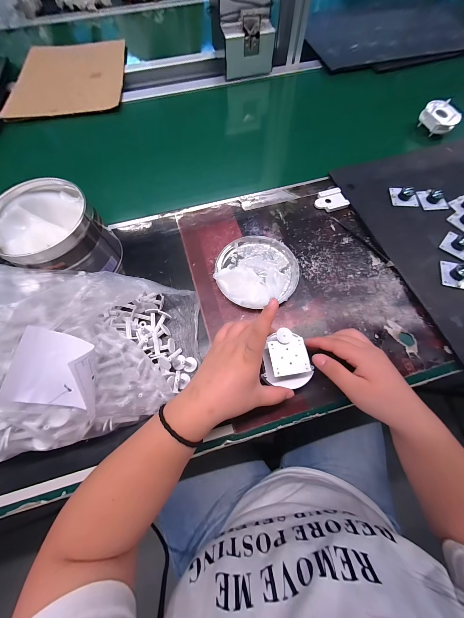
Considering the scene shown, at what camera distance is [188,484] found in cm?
39.5

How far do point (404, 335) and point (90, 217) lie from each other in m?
0.458

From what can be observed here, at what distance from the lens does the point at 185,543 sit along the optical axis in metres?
0.356

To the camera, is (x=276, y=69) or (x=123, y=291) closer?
(x=123, y=291)

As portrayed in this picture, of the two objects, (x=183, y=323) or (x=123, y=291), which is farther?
(x=183, y=323)

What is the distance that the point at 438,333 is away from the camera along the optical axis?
0.312m

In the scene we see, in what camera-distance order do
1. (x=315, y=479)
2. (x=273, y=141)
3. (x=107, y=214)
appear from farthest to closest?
1. (x=107, y=214)
2. (x=273, y=141)
3. (x=315, y=479)

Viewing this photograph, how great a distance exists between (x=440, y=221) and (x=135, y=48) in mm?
1661

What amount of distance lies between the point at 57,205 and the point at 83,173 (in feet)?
1.992

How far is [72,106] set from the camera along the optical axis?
1.813 ft

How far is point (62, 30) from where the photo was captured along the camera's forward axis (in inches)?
34.54

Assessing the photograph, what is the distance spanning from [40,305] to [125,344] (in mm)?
100

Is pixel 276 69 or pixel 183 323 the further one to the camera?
pixel 276 69

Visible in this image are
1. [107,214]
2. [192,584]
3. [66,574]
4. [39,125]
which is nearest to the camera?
[66,574]

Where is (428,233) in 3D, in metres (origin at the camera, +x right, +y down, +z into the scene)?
(0.336, -0.130, 0.383)

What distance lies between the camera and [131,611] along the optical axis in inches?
7.41

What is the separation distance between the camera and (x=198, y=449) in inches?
10.79

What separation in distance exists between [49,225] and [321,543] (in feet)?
1.676

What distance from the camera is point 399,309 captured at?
13.02 inches

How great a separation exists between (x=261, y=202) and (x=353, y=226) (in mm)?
169

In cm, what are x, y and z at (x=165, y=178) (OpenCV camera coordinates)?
(-28.2, -55.0, 94.3)

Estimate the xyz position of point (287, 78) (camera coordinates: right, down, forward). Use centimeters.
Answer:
(16.2, -67.6, 65.6)

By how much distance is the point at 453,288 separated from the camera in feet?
1.110
